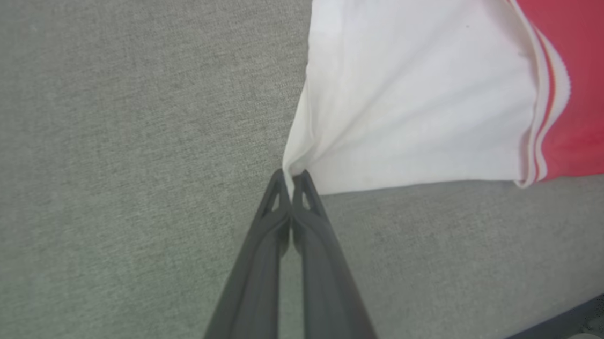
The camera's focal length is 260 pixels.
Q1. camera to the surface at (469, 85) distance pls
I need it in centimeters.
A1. 12.9

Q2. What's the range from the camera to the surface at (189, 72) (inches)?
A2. 5.4

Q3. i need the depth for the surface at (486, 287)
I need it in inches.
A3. 5.0

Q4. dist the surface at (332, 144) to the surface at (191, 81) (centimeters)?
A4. 8.1

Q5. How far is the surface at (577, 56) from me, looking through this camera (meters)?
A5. 0.132

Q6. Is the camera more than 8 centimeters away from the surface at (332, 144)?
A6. yes

